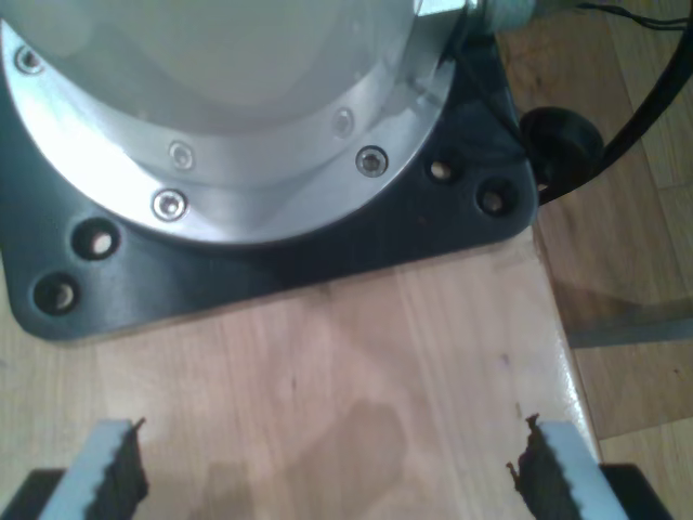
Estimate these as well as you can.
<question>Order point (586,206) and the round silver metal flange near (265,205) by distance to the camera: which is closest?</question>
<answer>The round silver metal flange near (265,205).</answer>
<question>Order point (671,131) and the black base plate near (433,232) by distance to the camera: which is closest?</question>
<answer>The black base plate near (433,232).</answer>
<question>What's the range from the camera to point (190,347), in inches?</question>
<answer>Approximately 7.2in.</answer>
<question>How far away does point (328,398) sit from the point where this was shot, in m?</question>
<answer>Approximately 0.184m.</answer>
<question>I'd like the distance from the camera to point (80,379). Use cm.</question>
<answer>Approximately 17.9cm.</answer>
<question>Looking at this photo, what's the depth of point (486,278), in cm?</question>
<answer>Approximately 19.2cm.</answer>
